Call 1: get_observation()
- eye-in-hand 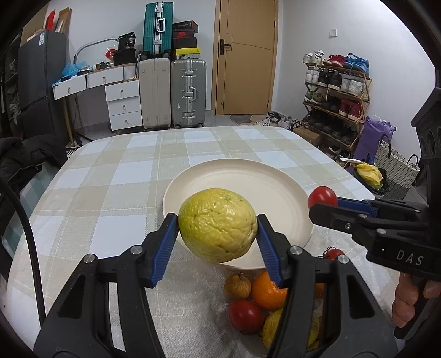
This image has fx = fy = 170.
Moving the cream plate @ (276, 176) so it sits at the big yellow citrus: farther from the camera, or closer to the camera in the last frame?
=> Closer
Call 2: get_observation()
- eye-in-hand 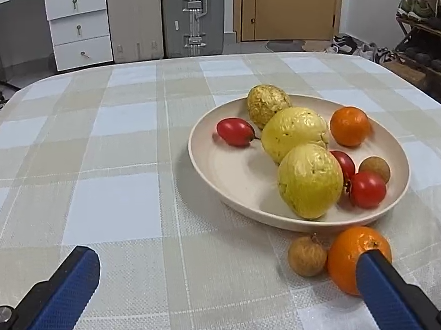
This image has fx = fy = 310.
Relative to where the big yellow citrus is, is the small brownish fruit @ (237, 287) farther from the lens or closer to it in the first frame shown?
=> Farther
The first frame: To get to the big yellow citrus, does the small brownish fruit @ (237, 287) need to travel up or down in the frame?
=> Up
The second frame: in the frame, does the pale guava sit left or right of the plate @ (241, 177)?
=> Right
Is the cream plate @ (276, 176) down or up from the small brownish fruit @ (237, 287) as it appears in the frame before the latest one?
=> Up
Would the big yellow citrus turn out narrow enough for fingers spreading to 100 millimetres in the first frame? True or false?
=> True
